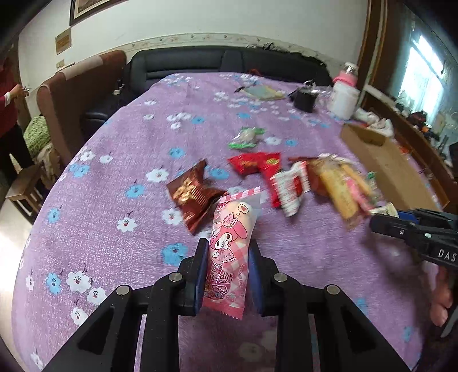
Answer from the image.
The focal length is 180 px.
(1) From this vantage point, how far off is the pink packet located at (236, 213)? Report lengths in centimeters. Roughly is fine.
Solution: The pink packet located at (236, 213) appears at a camera distance of 12cm.
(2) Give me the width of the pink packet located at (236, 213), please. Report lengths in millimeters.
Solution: The pink packet located at (236, 213) measures 25mm across.
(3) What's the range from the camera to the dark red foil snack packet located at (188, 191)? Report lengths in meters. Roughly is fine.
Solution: The camera sees the dark red foil snack packet located at (188, 191) at a depth of 0.16m.
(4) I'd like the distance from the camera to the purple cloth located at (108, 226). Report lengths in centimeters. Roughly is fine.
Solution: The camera sees the purple cloth located at (108, 226) at a depth of 15cm.
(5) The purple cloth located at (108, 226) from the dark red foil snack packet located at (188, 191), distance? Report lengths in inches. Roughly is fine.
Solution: In the real scene, the purple cloth located at (108, 226) and the dark red foil snack packet located at (188, 191) are separated by 4in, point to point.
